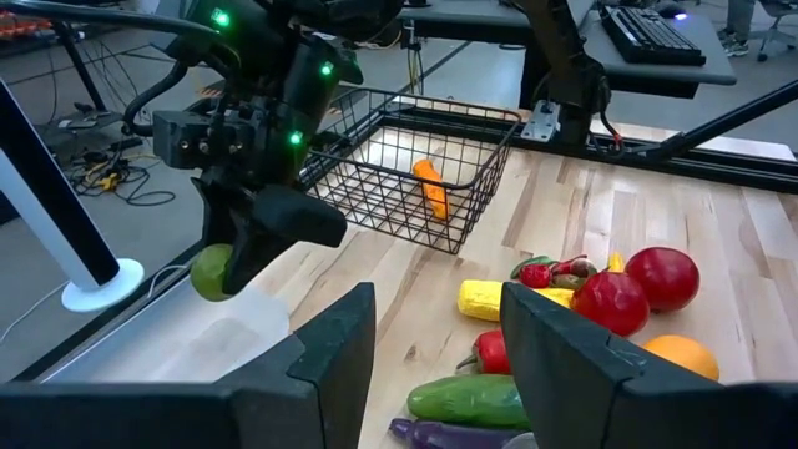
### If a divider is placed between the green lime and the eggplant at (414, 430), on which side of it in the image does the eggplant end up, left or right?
Right.

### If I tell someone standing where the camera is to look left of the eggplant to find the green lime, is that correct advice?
Yes.

